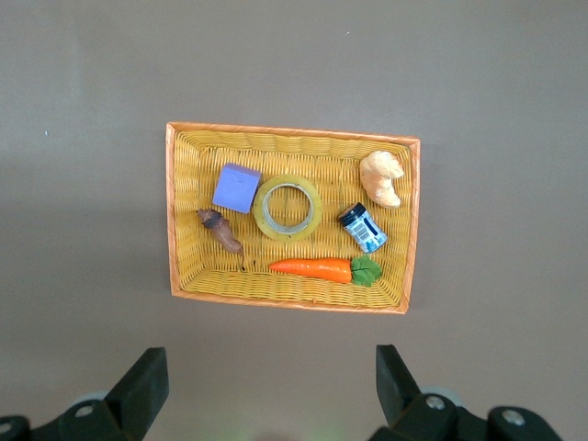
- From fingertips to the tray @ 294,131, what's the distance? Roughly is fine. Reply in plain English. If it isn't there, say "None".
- 42 cm, roughly.
